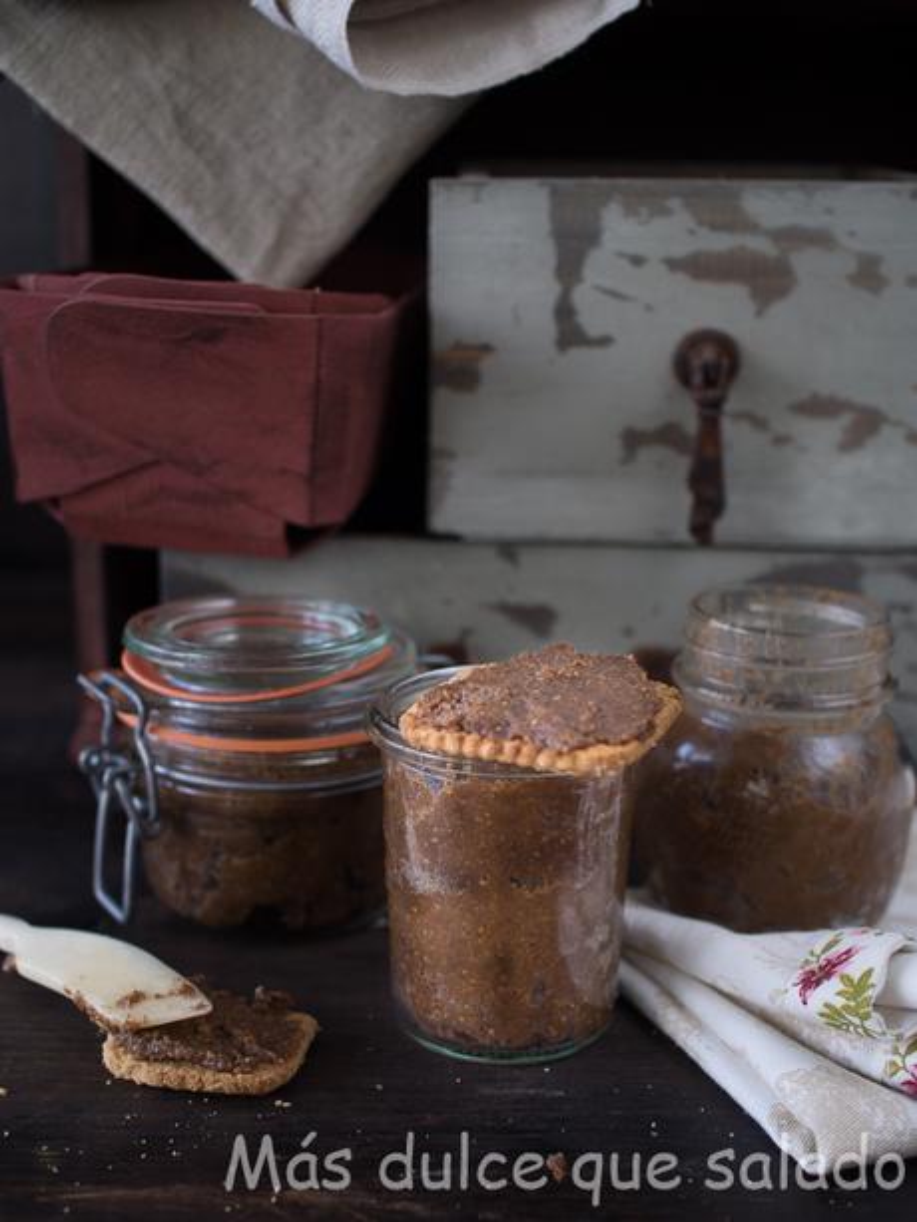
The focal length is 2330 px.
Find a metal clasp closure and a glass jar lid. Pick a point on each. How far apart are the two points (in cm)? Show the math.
Metal clasp closure: at (120, 784), depth ≈ 64.4 cm
Glass jar lid: at (262, 670), depth ≈ 64.0 cm
Offset across the image ≈ 5.1 cm
Depth offset = 64.4 − 64.0 = 0.4 cm
Straight-line distance = √(offset across the image² + depth offset²) = √(5.1² + 0.4²) = 5.1 cm
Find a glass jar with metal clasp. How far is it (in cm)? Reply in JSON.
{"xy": [244, 758], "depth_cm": 64.0}
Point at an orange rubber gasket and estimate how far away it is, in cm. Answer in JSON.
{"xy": [170, 690], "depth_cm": 64.7}
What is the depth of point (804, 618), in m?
0.663
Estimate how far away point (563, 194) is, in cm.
69.2
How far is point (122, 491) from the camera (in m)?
0.700
